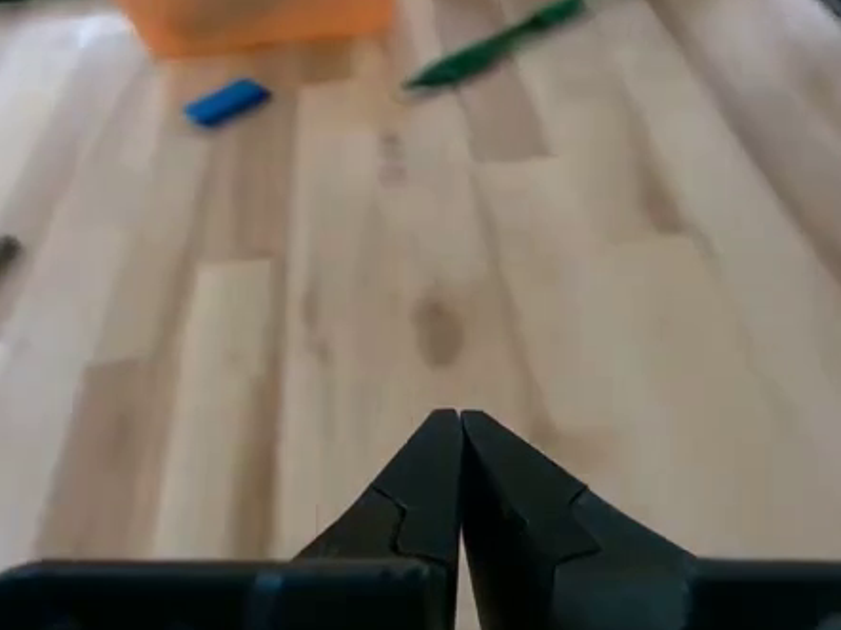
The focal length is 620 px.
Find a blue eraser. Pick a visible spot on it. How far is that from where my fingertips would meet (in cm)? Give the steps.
Where the fingertips would meet: at (468, 442), depth ≈ 11.0 cm
Blue eraser: at (227, 101), depth ≈ 36.9 cm
Ahead = object depth - fingertip depth = 36.9 - 11.0 = 25.9 cm
Right of the fingertips ≈ -12.1 cm
Down from the fingertips ≈ -15.9 cm
Total distance = √(ahead² + right² + down²) = √(25.9² + (-12.1)² + (-15.9)²) = 32.7 cm
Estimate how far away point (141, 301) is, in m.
0.28
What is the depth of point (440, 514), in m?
0.07
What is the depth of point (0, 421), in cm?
25.3
